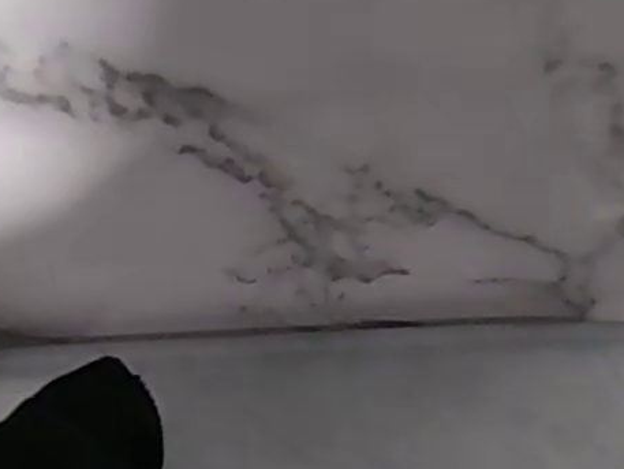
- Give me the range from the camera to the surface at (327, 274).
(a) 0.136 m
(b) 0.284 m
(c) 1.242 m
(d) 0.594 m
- a
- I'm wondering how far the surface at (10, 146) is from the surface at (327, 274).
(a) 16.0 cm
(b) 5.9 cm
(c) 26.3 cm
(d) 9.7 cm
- b
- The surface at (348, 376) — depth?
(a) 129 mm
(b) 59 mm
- a
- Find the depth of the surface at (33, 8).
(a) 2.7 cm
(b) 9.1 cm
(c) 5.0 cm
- b
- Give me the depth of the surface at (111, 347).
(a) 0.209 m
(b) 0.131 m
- b
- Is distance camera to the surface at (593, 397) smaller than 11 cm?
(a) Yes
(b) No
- b
